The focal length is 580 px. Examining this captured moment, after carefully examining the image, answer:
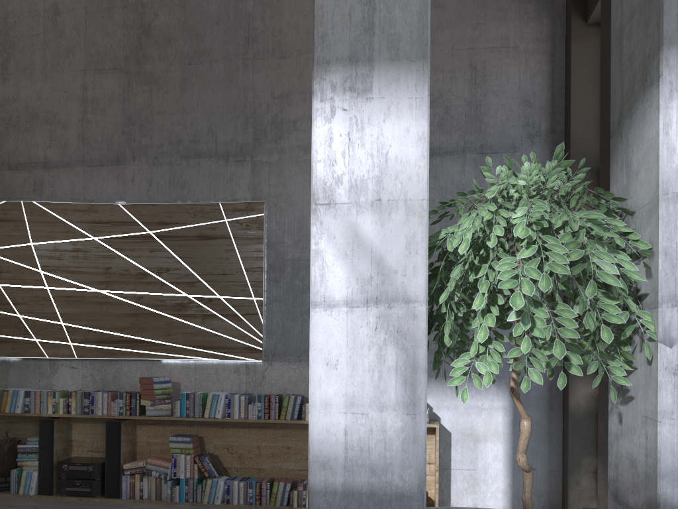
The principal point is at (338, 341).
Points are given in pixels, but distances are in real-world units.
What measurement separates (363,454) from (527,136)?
14.0 ft

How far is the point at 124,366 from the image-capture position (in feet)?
18.8

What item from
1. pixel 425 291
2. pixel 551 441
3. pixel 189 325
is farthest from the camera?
pixel 189 325

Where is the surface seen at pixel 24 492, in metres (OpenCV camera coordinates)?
(-3.00, 1.43, 5.54)

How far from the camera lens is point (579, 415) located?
16.4 feet

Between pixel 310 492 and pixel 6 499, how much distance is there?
4.68m

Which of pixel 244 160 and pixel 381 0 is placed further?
pixel 244 160

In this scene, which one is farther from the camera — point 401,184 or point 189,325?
point 189,325

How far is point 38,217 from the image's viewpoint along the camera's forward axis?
18.4 ft

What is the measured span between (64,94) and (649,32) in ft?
18.4

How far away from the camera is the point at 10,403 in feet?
18.2

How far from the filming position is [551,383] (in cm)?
519

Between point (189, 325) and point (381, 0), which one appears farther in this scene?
point (189, 325)

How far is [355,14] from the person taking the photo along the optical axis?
201cm

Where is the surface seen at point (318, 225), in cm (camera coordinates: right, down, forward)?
(-7, -41, 202)

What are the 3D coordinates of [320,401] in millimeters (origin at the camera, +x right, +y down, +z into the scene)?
(-63, 205, 2016)

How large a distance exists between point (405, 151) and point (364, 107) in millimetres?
211

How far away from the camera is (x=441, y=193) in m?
5.33

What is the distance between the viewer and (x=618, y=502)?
7.31ft

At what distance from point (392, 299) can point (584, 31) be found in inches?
173

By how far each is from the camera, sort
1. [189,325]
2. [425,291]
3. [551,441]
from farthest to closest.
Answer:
[189,325] > [551,441] > [425,291]

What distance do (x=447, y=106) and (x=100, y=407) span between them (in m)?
4.27

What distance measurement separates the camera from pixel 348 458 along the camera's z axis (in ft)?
6.57
